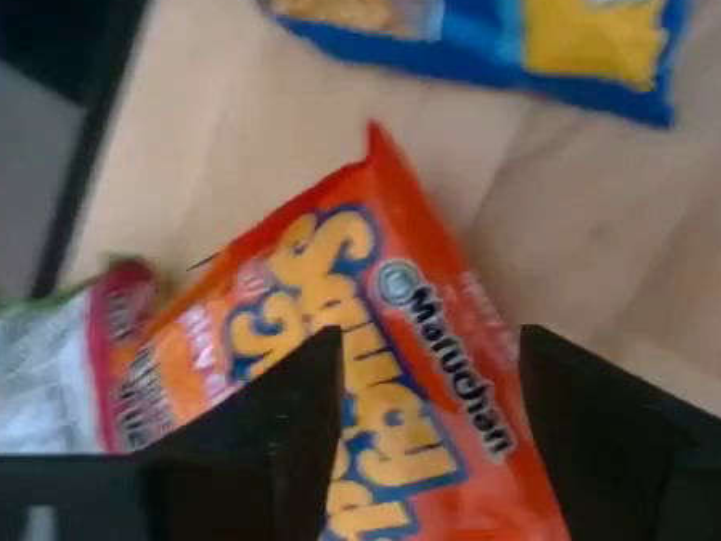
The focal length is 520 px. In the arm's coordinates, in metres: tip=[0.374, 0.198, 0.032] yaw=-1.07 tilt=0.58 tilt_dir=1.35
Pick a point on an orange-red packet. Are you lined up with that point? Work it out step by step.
Orange-red packet: at (408, 397)
Spot straight below the gripper: (438, 342)
Gap right in the image: about -0.007 m
Gap up in the image: about -0.012 m
Image right, in the arm's axes = (cos(yaw), sin(yaw)) = (cos(-1.07), sin(-1.07)) = (0.480, -0.877)
Image up, in the arm's axes = (-sin(yaw), cos(yaw)) = (0.877, 0.480)
Move = gap right * image right + gap up * image up = -0.007 * (0.480, -0.877) + (-0.012) * (0.877, 0.480) = (-0.014, 0.000) m
New position = tip + move = (0.374, 0.198) + (-0.014, 0.000) = (0.360, 0.198) m
Distance to move = sqrt((-0.014)^2 + 0.000^2) = 0.014 m
Lined up (within 0.02 m)? 0.014 < 0.02, so yes
